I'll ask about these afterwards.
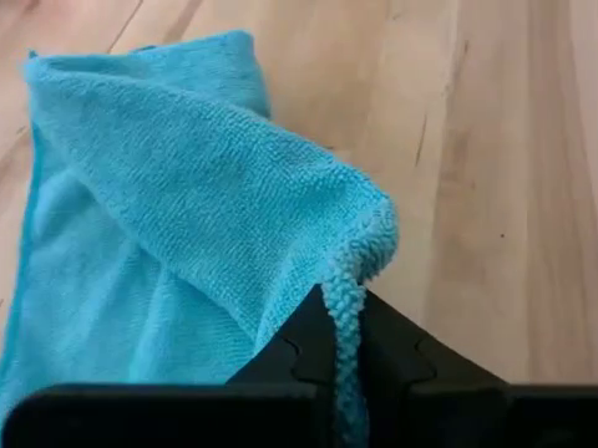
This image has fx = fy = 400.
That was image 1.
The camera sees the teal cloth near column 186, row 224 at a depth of 0.16 metres.
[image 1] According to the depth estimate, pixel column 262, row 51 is 0.26 metres from the camera.
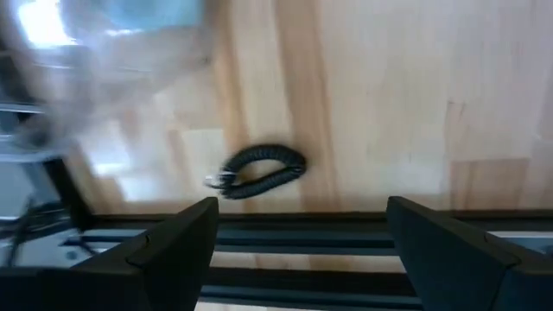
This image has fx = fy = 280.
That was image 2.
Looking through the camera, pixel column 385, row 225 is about 0.17 metres away.
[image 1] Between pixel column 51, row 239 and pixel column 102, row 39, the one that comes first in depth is pixel column 51, row 239.
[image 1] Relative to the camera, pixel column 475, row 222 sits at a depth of 0.20 metres.
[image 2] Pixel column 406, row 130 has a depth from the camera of 0.16 metres.
